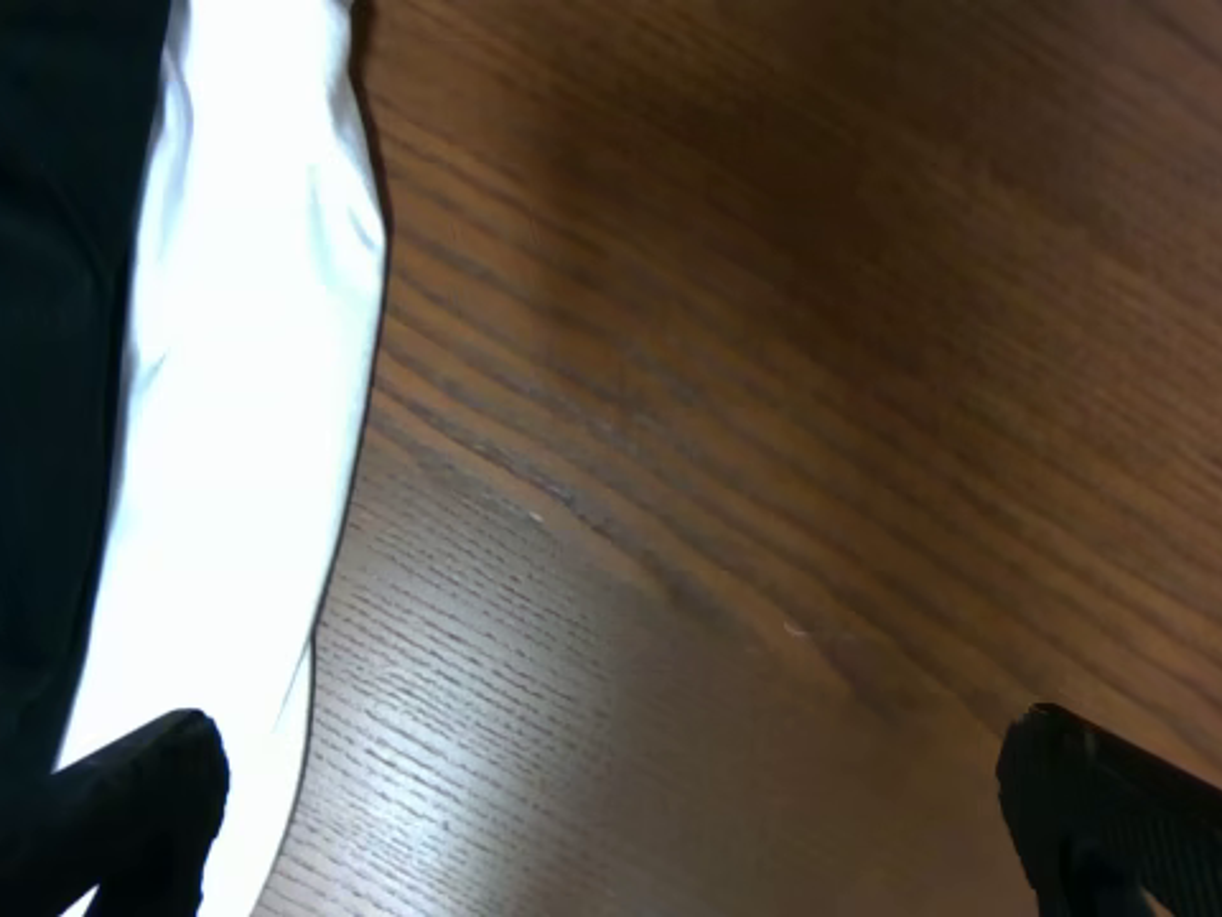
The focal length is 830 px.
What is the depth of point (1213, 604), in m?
0.237
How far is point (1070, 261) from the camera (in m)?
0.225
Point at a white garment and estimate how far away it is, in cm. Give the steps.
Position in the image: (258, 289)
Endpoints: (123, 436), (350, 469)
Span in the image = √((350 - 123)² + (469 - 436)²) = 229 px
Real span ≈ 5.8 cm
Depth = focal length · real span / span in the image = 830 · 5.8 / 229 = 21.0 cm
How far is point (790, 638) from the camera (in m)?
0.235
